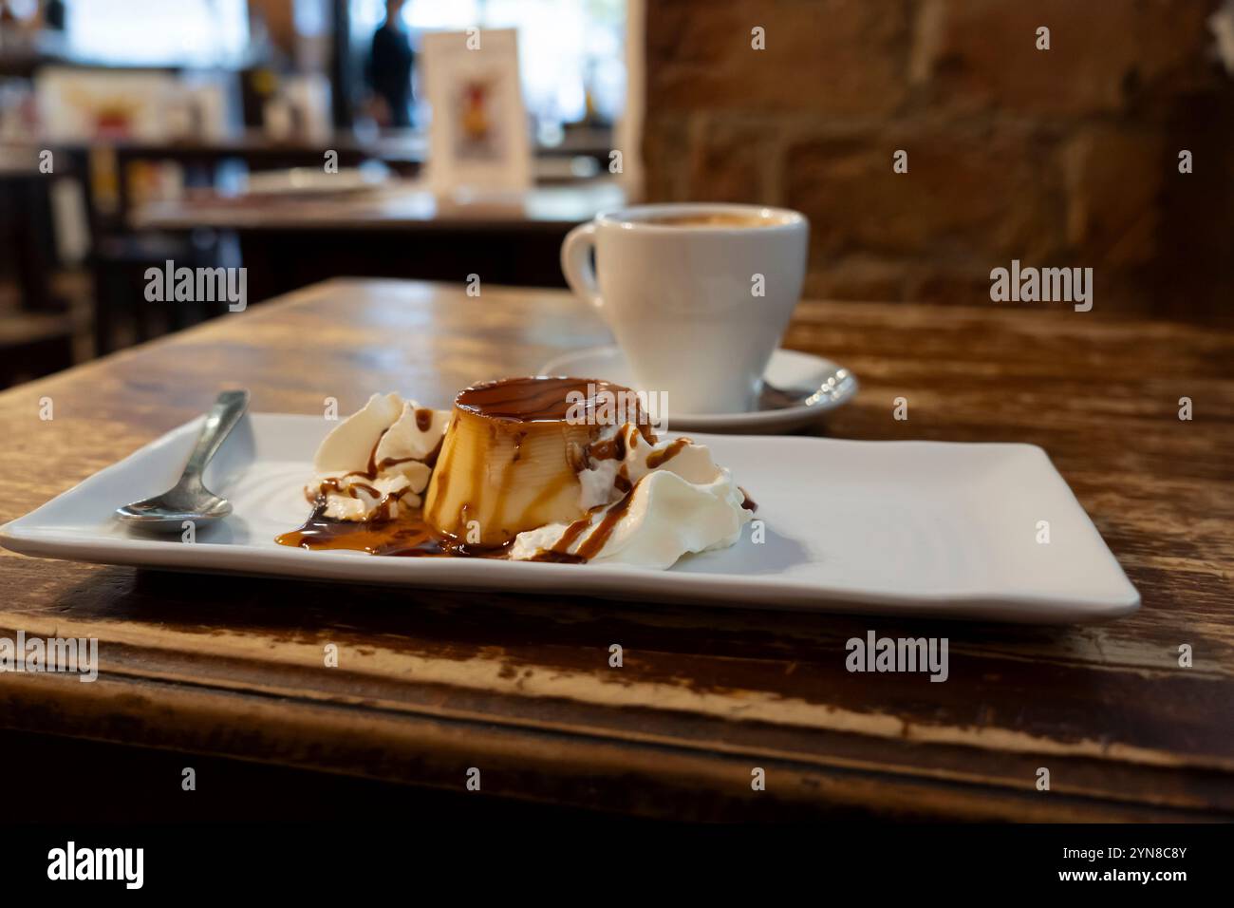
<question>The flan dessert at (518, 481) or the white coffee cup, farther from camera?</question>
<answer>white coffee cup</answer>
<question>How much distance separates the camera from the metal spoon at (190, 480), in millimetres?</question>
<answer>565</answer>
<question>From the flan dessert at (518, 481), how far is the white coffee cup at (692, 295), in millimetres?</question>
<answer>179</answer>
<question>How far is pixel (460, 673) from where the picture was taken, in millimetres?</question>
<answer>482</answer>
